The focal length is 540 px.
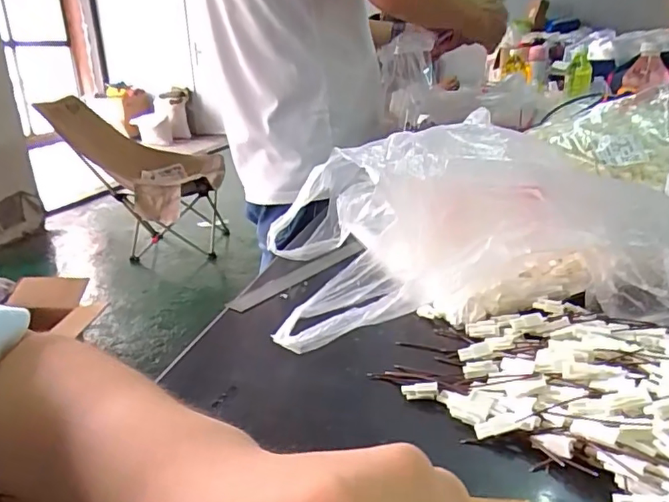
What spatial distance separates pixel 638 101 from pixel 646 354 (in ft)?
1.900

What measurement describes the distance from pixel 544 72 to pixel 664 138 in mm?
1546

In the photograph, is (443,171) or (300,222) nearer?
(443,171)

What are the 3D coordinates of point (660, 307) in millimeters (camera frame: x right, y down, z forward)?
(271, 47, 444)

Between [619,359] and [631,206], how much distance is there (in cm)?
12.2

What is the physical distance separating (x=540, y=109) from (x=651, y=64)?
32.6 centimetres

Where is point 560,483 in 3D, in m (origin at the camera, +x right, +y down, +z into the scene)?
(0.134, 0.137, 0.315)

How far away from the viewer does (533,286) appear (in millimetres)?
525

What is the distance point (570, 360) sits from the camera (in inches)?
14.40

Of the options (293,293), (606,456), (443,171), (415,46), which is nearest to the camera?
(606,456)

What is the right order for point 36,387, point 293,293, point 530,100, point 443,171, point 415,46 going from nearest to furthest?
point 36,387 < point 443,171 < point 293,293 < point 415,46 < point 530,100

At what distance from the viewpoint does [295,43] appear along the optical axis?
0.967 metres

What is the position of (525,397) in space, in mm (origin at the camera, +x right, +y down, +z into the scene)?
(128, 98, 359)

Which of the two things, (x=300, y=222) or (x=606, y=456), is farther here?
(x=300, y=222)

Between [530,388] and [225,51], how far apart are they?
3.047 ft

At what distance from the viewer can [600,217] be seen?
1.351ft

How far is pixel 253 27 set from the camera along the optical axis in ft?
3.250

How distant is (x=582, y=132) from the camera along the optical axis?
2.395ft

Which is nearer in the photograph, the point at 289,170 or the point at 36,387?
the point at 36,387

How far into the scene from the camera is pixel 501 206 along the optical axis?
1.339 feet

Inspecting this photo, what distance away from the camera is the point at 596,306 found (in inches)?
18.95

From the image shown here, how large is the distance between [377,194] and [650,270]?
229mm

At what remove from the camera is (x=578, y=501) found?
0.299 meters
